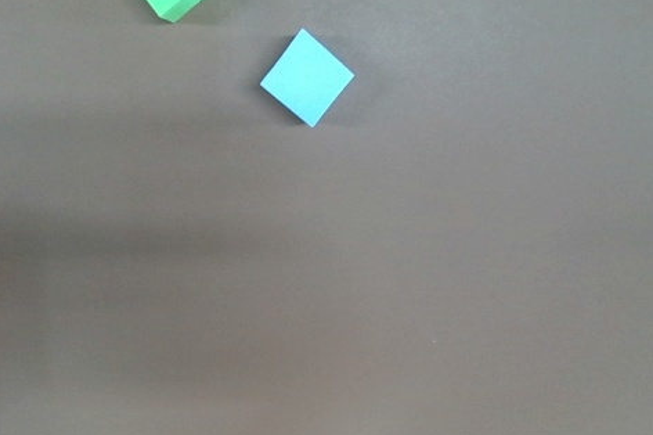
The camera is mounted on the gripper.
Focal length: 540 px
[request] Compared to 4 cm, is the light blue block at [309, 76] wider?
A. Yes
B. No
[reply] A.
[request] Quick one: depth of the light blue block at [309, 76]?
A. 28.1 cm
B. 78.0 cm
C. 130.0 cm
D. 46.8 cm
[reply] D.
